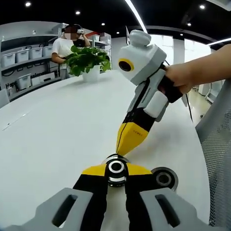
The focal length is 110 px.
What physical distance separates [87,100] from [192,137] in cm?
36.7

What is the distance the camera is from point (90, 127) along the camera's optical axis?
23.5 cm

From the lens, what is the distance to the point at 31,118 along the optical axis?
0.935 feet

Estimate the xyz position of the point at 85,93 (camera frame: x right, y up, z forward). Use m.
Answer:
(-0.150, 0.110, 0.498)

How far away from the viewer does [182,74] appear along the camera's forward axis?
5.55 inches

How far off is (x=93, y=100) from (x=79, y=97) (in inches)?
3.66

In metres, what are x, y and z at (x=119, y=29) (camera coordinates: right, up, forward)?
(0.161, 4.410, 4.054)

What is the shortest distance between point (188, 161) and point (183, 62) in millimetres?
5947

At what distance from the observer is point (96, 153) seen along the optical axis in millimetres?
167

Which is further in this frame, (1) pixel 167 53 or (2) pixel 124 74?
(1) pixel 167 53

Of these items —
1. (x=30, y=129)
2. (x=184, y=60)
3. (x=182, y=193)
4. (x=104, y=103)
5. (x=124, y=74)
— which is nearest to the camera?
(x=182, y=193)

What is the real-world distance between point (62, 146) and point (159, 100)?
185mm

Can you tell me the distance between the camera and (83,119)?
26.7 cm

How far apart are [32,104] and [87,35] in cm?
431.8

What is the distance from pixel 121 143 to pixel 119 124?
0.374 feet

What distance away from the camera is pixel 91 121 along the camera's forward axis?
10.23 inches

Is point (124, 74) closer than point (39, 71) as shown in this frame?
Yes

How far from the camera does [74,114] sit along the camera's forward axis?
0.966ft

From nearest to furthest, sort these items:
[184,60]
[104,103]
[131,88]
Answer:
[104,103]
[131,88]
[184,60]

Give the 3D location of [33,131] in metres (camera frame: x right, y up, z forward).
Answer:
(-0.224, -0.042, 0.220)

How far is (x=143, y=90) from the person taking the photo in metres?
0.168

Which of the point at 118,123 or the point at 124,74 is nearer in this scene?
the point at 124,74

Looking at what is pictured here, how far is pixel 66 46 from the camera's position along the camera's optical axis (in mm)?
1268
